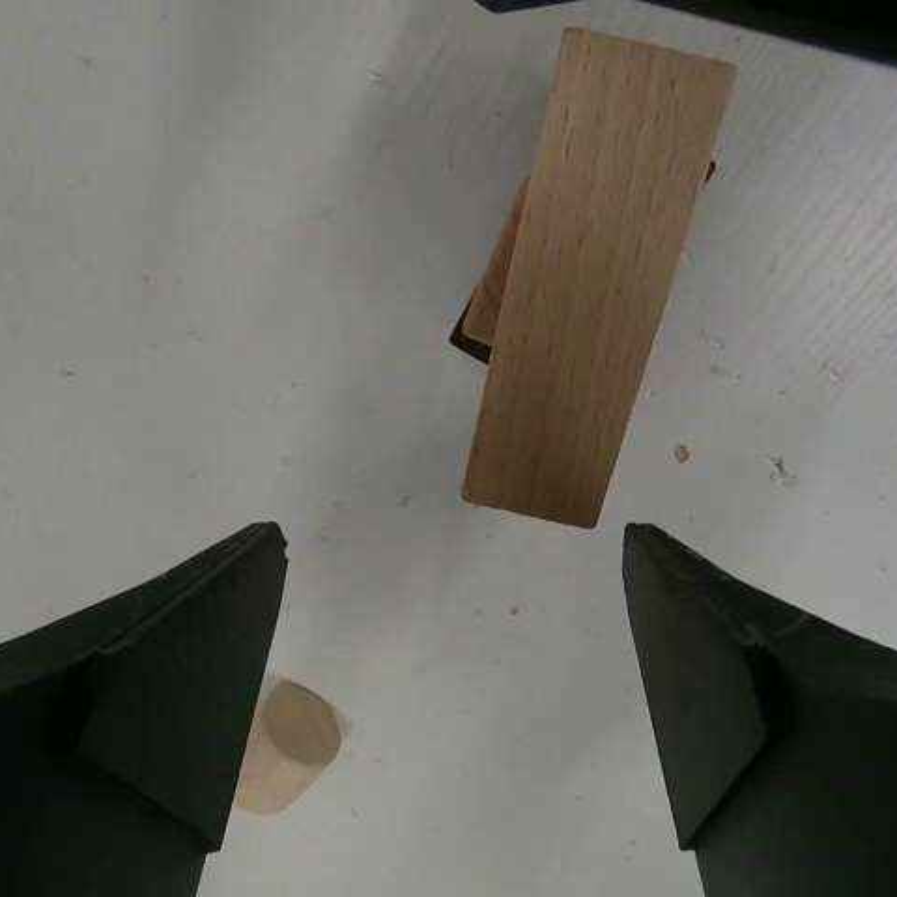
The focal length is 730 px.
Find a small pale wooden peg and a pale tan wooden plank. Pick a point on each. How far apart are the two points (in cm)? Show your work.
Small pale wooden peg: pixel (288, 744), depth: about 22.5 cm
Pale tan wooden plank: pixel (602, 281), depth: about 11.0 cm
Difference in the image plane: about 13.9 cm
Depth difference = 22.5 - 11.0 = 11.5 cm
Total distance = sqrt(difference in the image plane^2 + depth difference^2) = sqrt(13.9^2 + 11.5^2) = 18.0 cm
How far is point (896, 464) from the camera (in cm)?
19.4
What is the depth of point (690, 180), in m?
0.104
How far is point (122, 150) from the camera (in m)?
0.180
